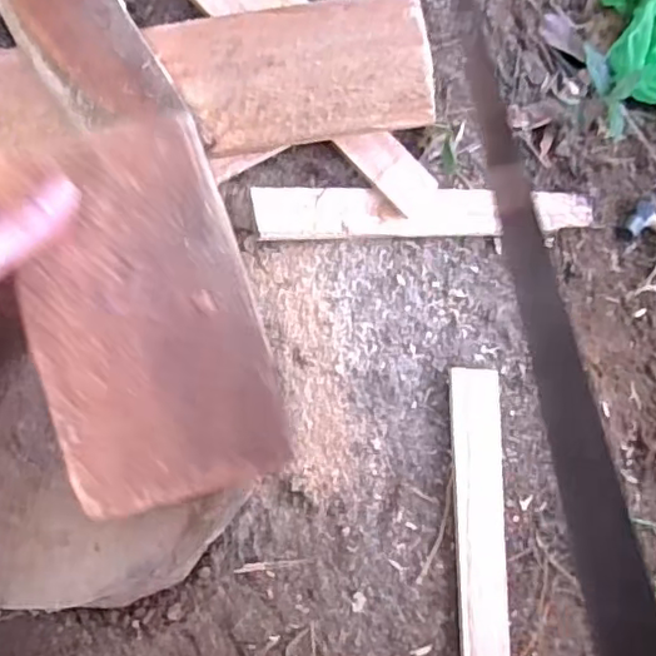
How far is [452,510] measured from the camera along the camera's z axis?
0.55 metres

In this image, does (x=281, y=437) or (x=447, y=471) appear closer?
(x=281, y=437)

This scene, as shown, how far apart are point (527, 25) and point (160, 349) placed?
0.55 metres

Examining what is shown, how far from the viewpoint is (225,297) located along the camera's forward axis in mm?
381

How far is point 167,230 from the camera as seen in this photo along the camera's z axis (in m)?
0.37

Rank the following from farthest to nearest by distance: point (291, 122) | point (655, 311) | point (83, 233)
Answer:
1. point (655, 311)
2. point (291, 122)
3. point (83, 233)

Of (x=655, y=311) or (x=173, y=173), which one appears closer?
(x=173, y=173)

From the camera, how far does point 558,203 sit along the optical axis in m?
0.63

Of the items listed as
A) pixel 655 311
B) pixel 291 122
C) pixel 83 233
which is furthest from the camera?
pixel 655 311

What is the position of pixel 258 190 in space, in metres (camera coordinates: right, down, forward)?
(-0.050, -0.099, 0.535)

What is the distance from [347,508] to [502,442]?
132 millimetres

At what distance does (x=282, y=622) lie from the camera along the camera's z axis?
52.1cm

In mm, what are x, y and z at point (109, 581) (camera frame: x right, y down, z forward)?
(-113, 132, 377)

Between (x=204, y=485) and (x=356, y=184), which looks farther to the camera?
(x=356, y=184)

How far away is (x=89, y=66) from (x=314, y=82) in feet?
0.53

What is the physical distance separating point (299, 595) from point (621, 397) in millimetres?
345

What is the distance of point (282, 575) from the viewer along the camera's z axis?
1.726ft

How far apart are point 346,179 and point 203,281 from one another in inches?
9.00

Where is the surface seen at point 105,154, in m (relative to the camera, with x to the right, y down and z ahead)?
(-0.109, -0.085, 0.364)

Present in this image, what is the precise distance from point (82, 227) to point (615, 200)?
0.58 m

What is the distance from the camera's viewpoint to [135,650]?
509mm

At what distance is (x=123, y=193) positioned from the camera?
1.201 feet

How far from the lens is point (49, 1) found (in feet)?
1.79
